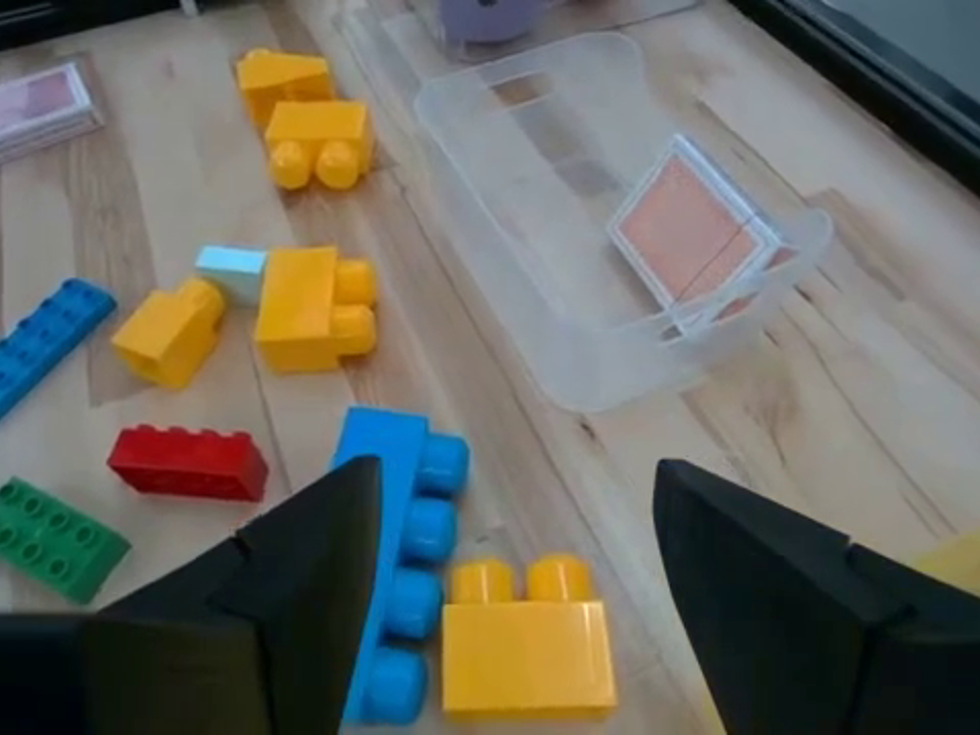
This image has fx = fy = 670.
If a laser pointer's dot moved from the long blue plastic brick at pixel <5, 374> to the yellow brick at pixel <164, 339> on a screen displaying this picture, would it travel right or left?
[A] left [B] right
[B] right
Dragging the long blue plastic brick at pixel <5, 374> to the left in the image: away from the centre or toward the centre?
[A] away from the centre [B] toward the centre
[A] away from the centre
